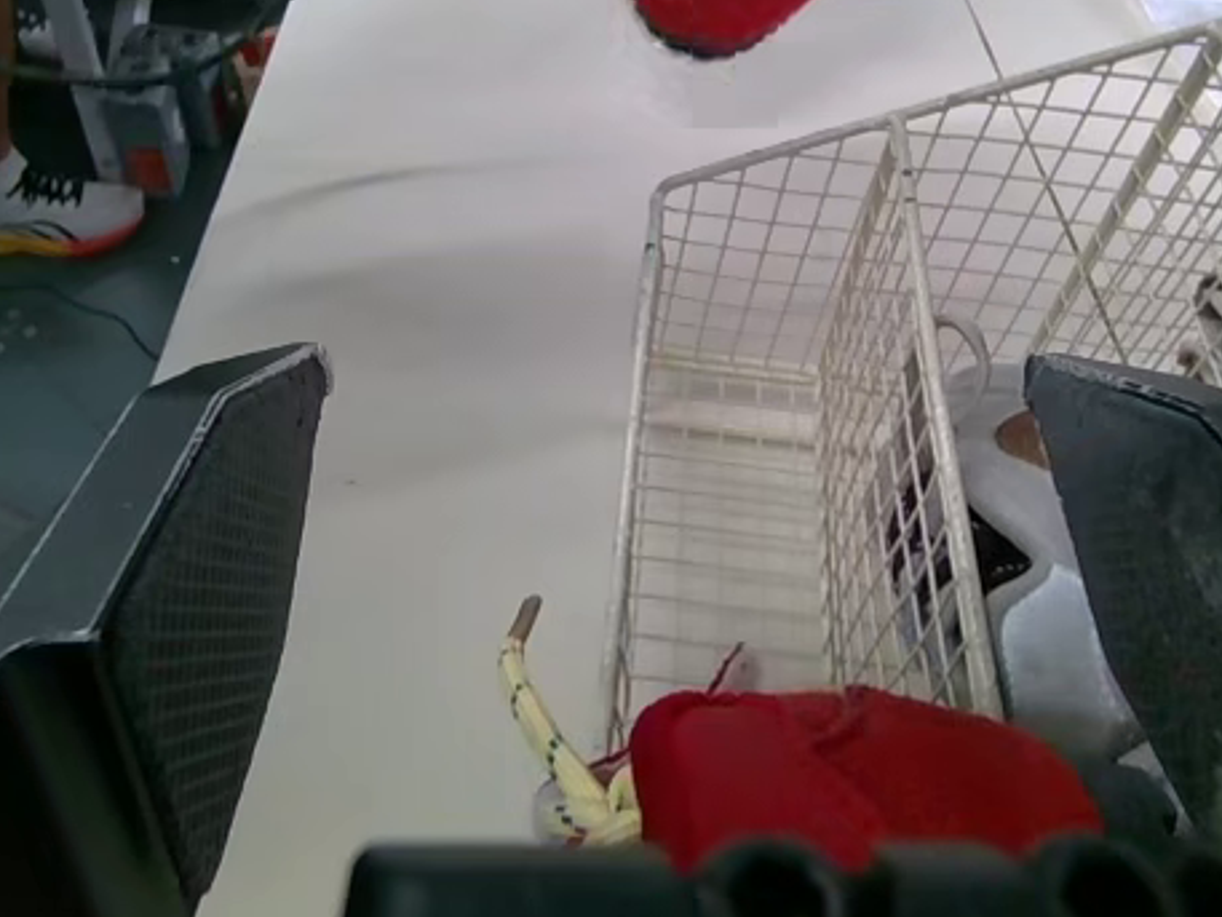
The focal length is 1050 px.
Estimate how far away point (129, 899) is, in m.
0.065
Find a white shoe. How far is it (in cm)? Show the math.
Pixel: (52, 215)
Edge pixels: (36, 169), (36, 255)
Size in pixels = 255 - 169 = 86 px
Actual size ≈ 10.7 cm
Depth = focal length * actual size / size in pixels = 1050 * 10.7 / 86 = 130.6 cm
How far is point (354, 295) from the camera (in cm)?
40.7
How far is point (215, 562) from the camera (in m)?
0.072
